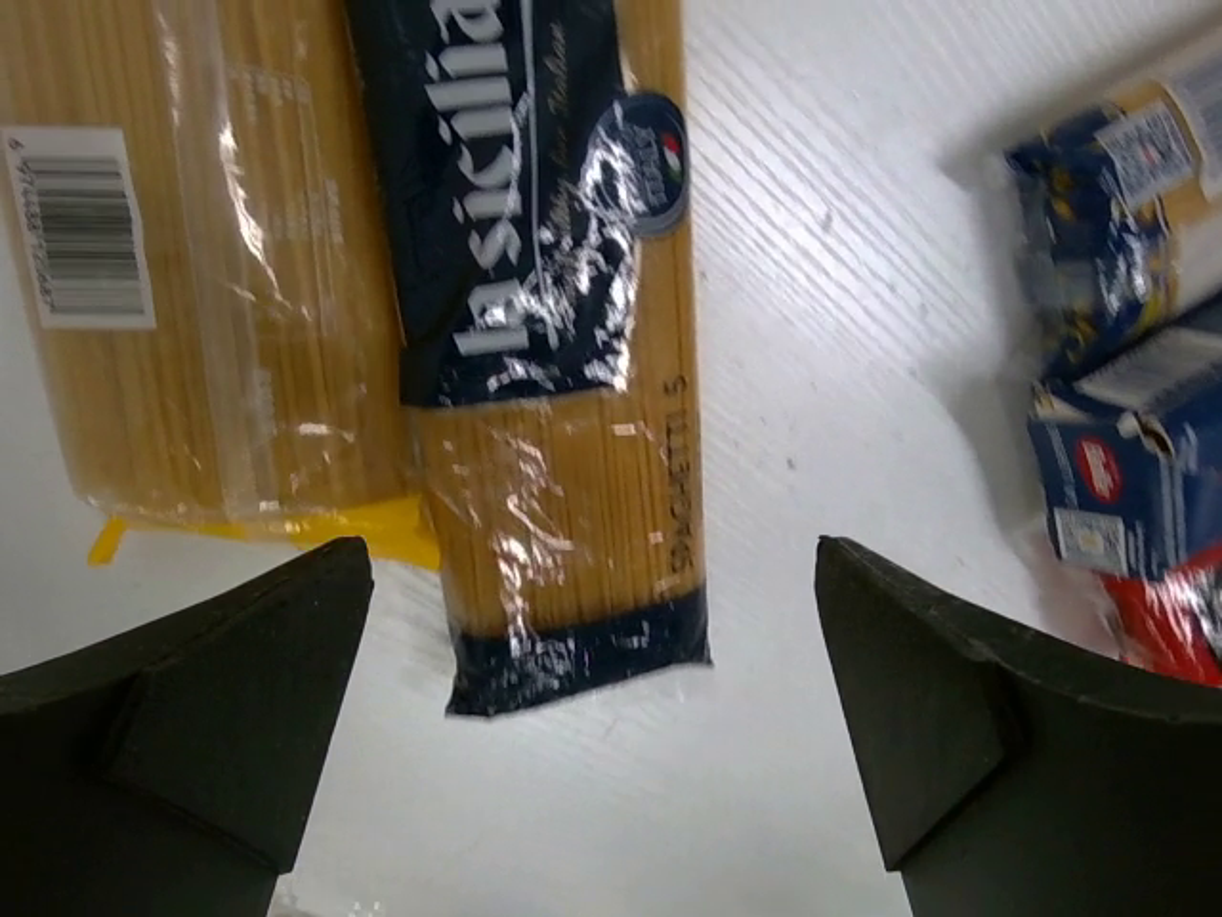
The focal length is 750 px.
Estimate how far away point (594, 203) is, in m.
0.167
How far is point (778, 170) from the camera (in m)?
0.205
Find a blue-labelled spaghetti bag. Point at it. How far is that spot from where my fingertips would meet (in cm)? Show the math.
Where the fingertips would meet: pixel (586, 550), depth ~ 14.9 cm
Blue-labelled spaghetti bag: pixel (527, 128), depth ~ 15.6 cm
Ahead = object depth - fingertip depth = 15.6 - 14.9 = 0.7 cm
Right of the fingertips ~ -1.3 cm
Down from the fingertips ~ -8.8 cm
Distance = sqrt(ahead**2 + right**2 + down**2) = sqrt(0.7**2 + (-1.3)**2 + (-8.8)**2) = 8.9 cm
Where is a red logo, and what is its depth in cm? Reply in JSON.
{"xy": [1096, 459], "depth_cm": 21.3}
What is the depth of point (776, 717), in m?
0.265
